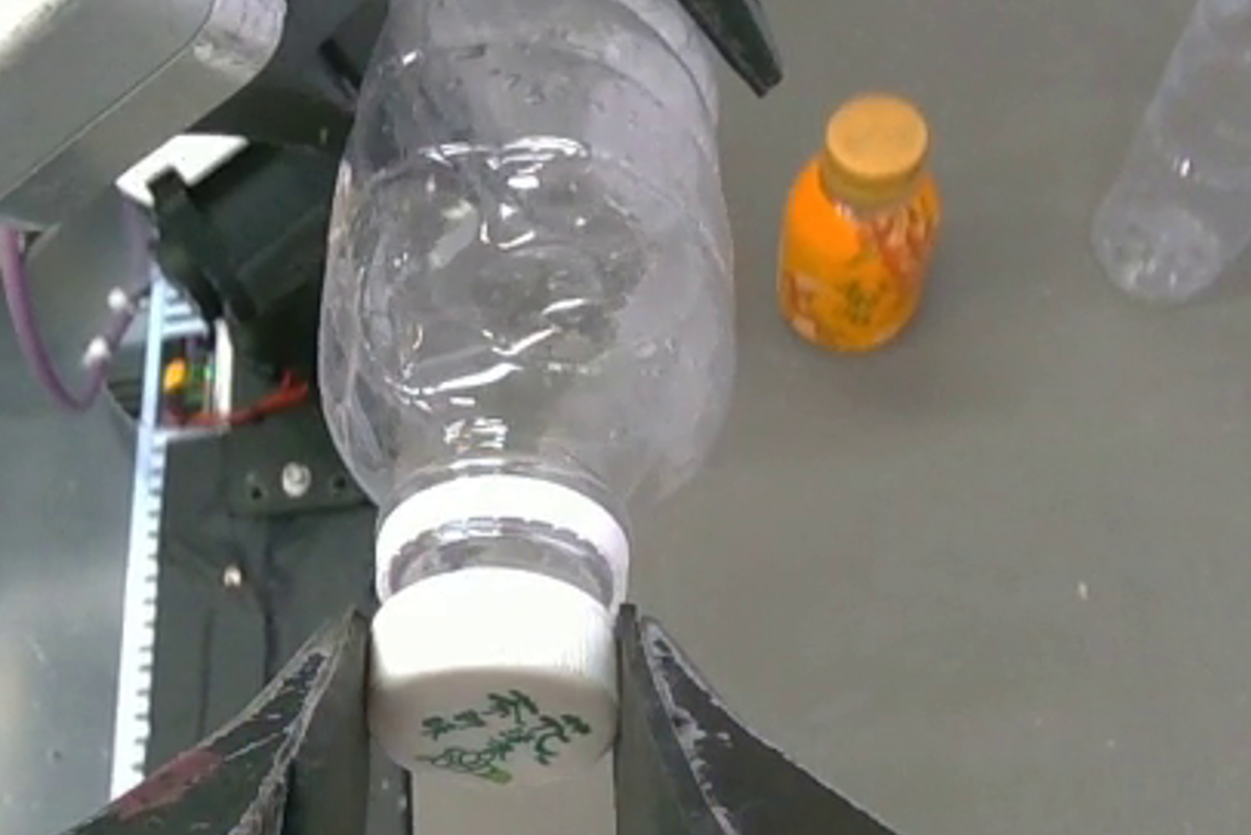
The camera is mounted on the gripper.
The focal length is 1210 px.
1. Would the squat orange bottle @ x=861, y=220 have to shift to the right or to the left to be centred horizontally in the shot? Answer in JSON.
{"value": "left"}
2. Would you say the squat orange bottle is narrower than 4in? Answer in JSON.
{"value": true}
